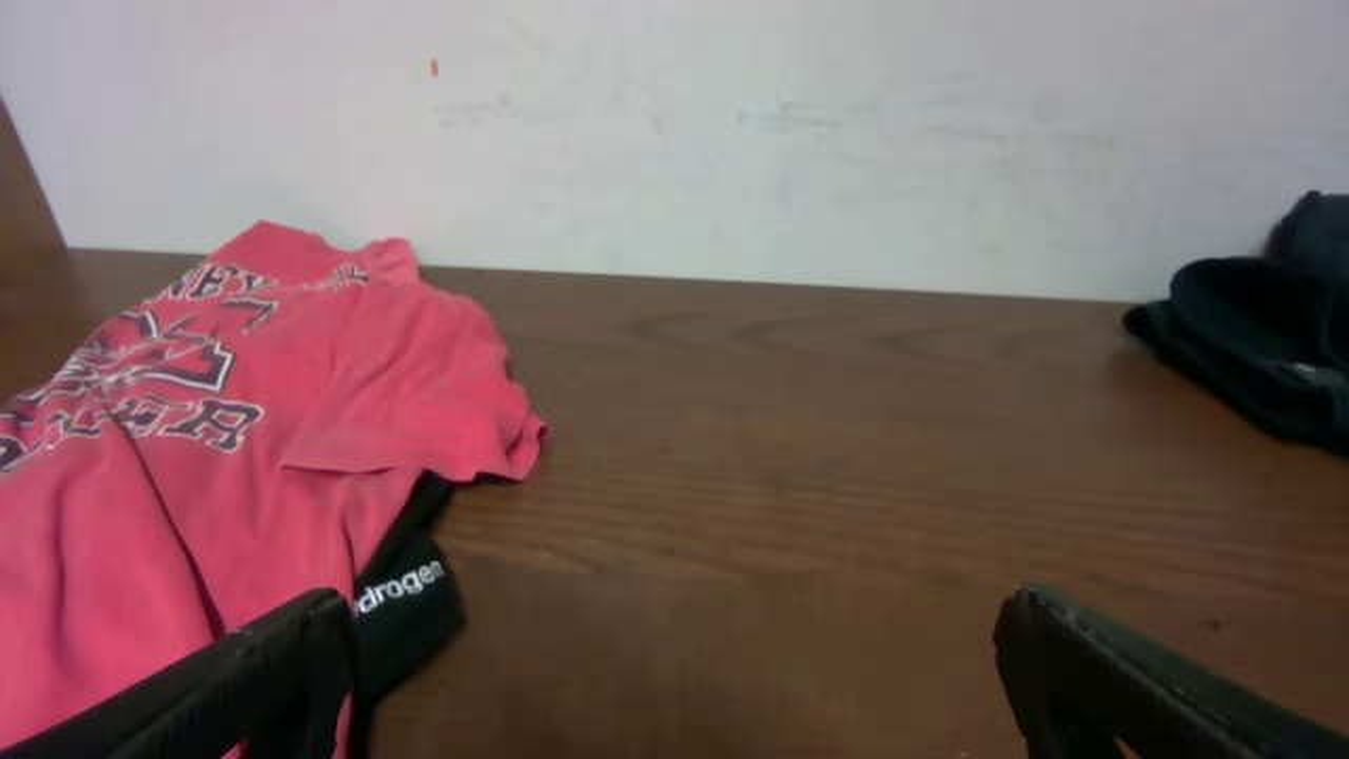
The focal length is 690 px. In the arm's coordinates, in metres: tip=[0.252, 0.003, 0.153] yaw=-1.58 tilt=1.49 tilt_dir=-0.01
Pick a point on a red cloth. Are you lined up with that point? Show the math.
Red cloth: at (226, 439)
Going straight down, the gripper lands: below the picture
Gap right in the picture: about -0.216 m
Gap up in the picture: about 0.209 m
Picture right, in the arm's axes = (cos(yaw), sin(yaw)) = (cos(-1.58), sin(-1.58)) = (-0.009, -1.000)
Picture up, in the arm's axes = (-sin(yaw), cos(yaw)) = (1.000, -0.009)
Move = gap right * picture right + gap up * picture up = -0.216 * (-0.009, -1.000) + 0.209 * (1.000, -0.009) = (0.211, 0.214) m
Goal = tip + move = (0.252, 0.003) + (0.211, 0.214) = (0.463, 0.217) m
Length of the move = sqrt(0.211^2 + 0.214^2) = 0.301 m
Lined up (within 0.02 m)? 0.301 >= 0.02, so no
